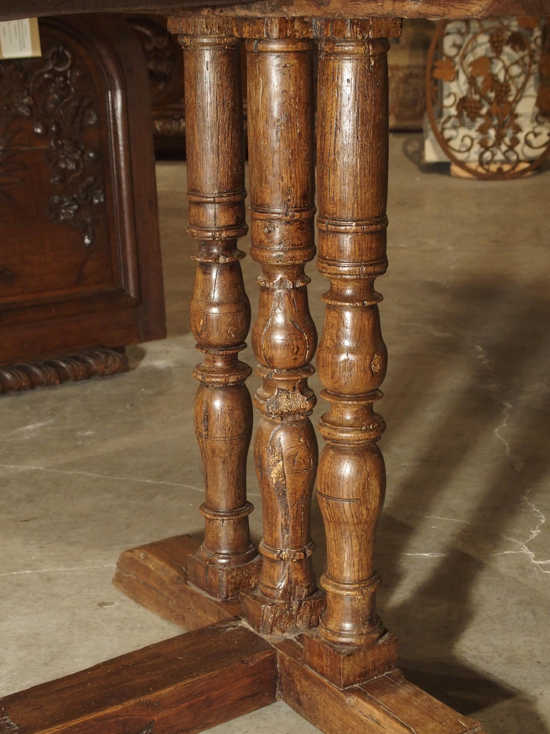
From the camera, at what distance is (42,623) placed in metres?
2.09

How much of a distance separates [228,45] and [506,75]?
589cm

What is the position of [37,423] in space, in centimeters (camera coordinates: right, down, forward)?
(-73, 17, 320)

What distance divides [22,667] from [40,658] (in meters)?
0.04

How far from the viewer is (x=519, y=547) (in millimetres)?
2393

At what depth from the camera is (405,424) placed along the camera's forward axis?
10.3 feet

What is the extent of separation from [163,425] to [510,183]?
4.61 m

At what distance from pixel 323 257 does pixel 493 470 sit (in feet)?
4.76

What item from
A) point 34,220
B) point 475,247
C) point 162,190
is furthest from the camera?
point 162,190

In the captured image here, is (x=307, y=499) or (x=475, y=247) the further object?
(x=475, y=247)

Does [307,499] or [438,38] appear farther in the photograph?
[438,38]

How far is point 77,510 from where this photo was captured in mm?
2604

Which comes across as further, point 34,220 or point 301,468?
point 34,220

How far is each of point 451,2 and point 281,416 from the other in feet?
2.35

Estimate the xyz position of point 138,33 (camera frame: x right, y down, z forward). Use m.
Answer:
(-0.97, -2.36, 7.36)

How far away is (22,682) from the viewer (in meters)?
1.88

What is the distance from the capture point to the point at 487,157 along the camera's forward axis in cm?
738

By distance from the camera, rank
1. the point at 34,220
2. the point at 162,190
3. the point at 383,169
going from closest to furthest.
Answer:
the point at 383,169, the point at 34,220, the point at 162,190

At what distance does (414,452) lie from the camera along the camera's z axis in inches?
115

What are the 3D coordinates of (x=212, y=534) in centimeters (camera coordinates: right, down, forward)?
(-12, 32, 197)

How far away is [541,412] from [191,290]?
6.10 feet

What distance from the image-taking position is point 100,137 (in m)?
3.52

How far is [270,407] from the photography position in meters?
1.72
